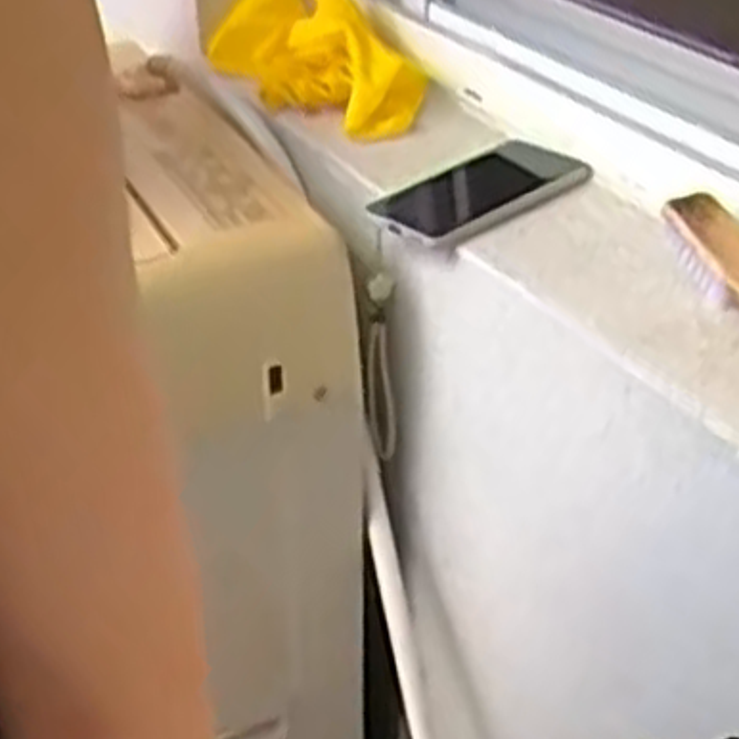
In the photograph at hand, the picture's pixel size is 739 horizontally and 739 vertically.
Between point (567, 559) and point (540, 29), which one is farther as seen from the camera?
point (540, 29)

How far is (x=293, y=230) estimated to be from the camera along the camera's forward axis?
2.906ft

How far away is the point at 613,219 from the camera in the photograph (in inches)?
34.33

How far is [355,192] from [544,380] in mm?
224

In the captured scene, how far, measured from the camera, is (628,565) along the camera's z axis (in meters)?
0.77

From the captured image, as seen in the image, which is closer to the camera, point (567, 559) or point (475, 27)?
point (567, 559)

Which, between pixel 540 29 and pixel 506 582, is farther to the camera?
pixel 540 29

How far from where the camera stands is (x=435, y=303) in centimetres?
89.6

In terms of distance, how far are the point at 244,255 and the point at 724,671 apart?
0.42m

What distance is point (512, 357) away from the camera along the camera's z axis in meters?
0.84

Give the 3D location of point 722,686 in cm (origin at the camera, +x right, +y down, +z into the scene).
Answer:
(20.2, 18.1, 71.3)

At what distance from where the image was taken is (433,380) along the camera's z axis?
93.5 centimetres

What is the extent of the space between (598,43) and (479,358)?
248mm

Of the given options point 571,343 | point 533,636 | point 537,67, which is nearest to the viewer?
point 571,343

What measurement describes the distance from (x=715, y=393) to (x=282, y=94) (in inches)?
18.86

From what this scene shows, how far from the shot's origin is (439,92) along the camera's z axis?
40.73 inches

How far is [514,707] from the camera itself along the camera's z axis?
92.0 centimetres

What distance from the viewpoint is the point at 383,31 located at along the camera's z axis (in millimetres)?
1062

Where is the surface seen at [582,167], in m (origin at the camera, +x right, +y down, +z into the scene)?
(0.149, -0.141, 0.895)

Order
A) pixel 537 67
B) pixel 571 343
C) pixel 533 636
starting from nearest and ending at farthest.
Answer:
1. pixel 571 343
2. pixel 533 636
3. pixel 537 67

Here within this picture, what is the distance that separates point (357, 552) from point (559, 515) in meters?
0.21

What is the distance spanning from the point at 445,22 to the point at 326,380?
1.244 feet

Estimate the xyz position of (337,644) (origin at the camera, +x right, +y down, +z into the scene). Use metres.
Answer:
(-0.026, 0.223, 1.027)
